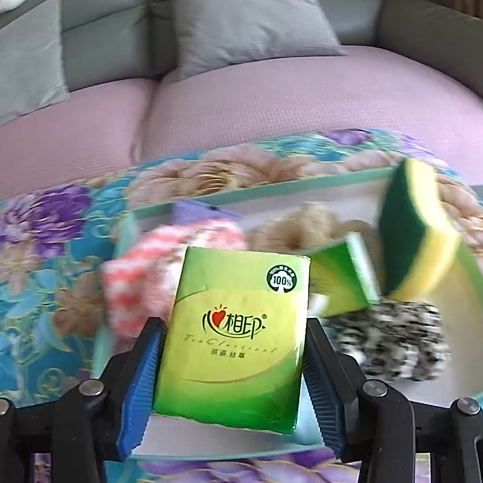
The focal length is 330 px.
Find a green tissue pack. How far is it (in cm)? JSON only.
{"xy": [236, 330], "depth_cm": 10.2}
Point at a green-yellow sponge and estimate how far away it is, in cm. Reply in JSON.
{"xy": [421, 238], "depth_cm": 17.9}
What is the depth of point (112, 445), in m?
0.06
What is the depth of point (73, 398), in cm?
6.9
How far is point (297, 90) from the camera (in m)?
0.55
